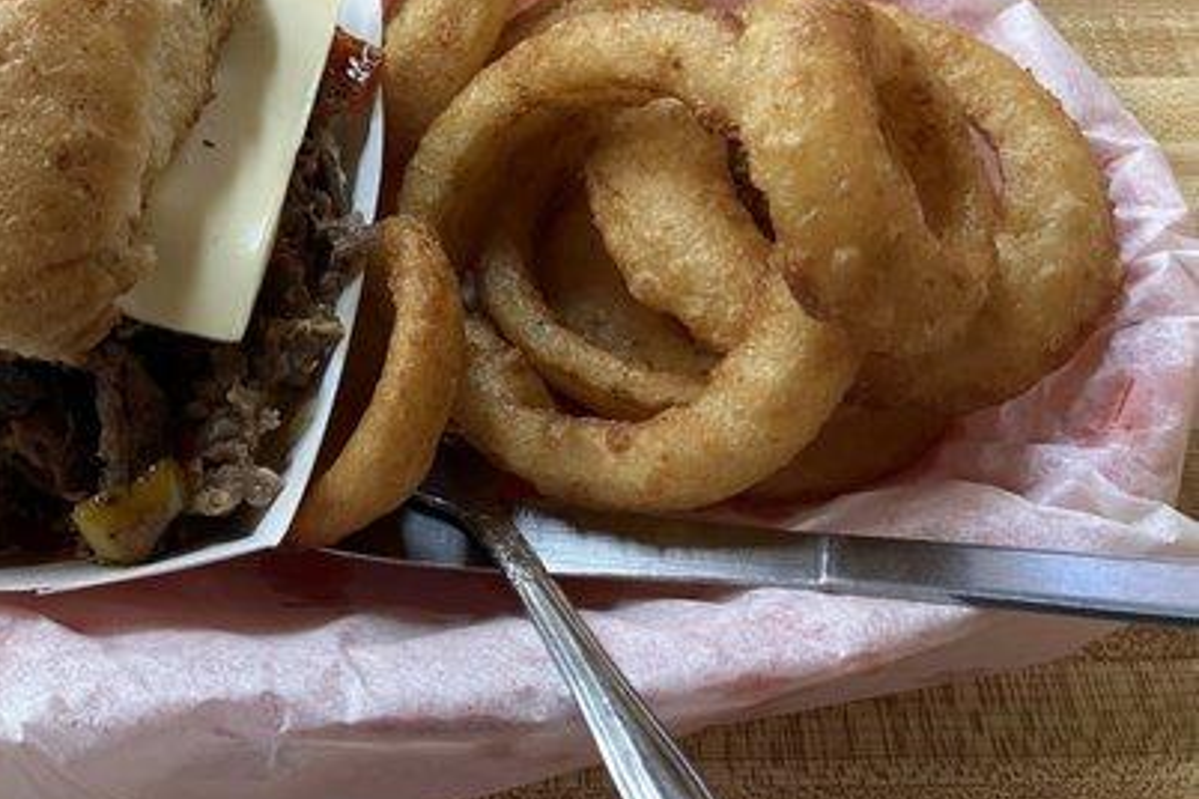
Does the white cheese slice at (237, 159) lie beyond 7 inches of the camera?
Yes
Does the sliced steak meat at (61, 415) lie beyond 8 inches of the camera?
Yes
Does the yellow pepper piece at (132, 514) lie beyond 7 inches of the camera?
Yes
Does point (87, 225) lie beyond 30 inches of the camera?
No
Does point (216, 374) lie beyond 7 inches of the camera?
Yes
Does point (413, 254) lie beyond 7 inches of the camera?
Yes
